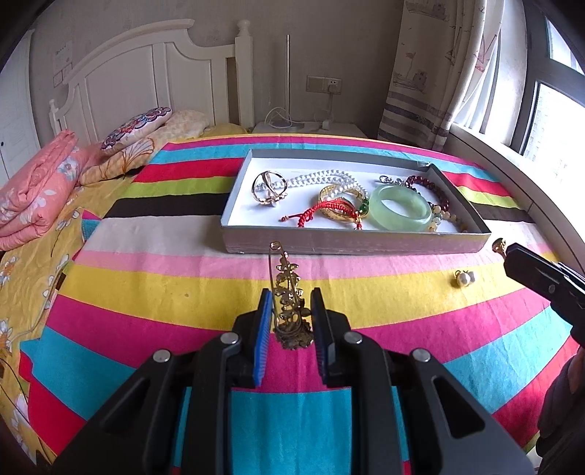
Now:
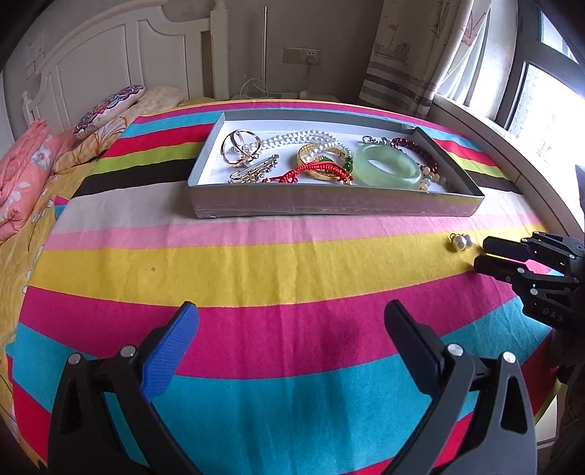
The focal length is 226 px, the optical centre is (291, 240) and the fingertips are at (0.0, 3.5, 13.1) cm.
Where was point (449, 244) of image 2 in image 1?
[453, 281]
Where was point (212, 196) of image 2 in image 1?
[243, 235]
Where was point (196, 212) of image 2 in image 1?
[227, 248]
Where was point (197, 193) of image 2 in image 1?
[229, 232]
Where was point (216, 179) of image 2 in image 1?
[246, 216]
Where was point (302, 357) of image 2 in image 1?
[313, 378]
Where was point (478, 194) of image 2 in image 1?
[485, 231]
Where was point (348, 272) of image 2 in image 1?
[358, 307]
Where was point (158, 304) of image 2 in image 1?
[191, 326]
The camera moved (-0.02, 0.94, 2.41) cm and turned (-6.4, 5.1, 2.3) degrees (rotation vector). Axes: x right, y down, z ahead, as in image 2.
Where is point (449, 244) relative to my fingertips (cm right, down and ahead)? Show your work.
In image 1: (453, 281)
Lens distortion: too large to triangulate
Depth by eye ~ 17.0 cm
Right of the camera ~ 14.4 cm
Down from the camera ~ 0.4 cm
Offset = (right, down, depth) - fingertips = (14.4, 0.4, 17.0) - (0.0, 3.5, 13.1) = (14.4, -3.1, 3.9) cm
Would the fingertips close on that exact spot? no
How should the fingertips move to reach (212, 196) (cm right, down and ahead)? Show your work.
In image 1: (243, 235)
Lens distortion: too large to triangulate
Depth by eye ~ 15.2 cm
Right of the camera ~ -5.6 cm
Down from the camera ~ -3.1 cm
Offset = (right, down, depth) - fingertips = (-5.6, -3.1, 15.2) - (0.0, 3.5, 13.1) = (-5.6, -6.6, 2.1) cm
Would the fingertips close on that exact spot? no
